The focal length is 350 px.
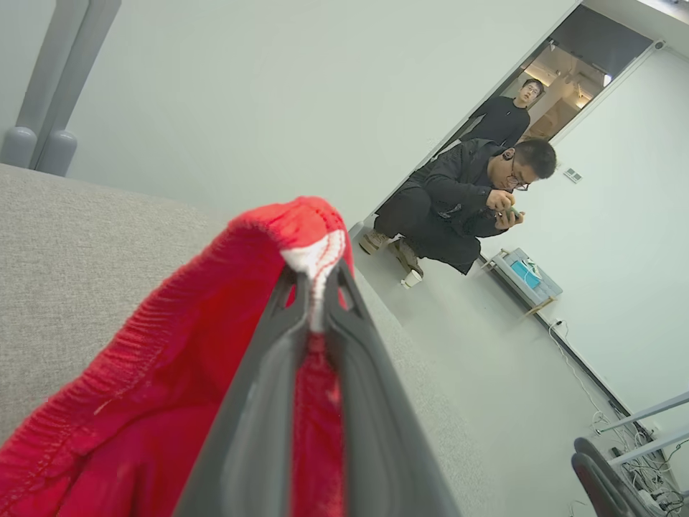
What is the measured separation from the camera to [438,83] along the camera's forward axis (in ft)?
2.992

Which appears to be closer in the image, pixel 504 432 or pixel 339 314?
pixel 339 314

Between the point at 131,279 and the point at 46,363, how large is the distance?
87mm

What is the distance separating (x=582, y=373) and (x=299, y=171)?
11.413 ft

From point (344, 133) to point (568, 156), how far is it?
331.5 cm

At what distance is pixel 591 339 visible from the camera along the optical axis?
335.7 cm

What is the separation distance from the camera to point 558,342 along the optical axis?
3495 mm

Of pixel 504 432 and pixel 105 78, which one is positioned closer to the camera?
pixel 105 78

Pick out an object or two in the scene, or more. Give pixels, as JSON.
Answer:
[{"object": "ribbed hem", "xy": [142, 338]}]

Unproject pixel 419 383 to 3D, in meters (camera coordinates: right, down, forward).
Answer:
(0.093, 0.158, 0.459)

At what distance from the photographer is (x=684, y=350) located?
3.071 meters

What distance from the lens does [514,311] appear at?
11.206 ft

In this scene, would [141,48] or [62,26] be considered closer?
[62,26]

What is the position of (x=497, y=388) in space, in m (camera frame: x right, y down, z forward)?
(0.765, 0.659, 1.883)

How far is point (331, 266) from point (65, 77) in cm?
56.2

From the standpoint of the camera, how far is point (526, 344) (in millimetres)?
2852

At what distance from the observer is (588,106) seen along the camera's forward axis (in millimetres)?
3352

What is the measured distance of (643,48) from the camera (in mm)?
3183
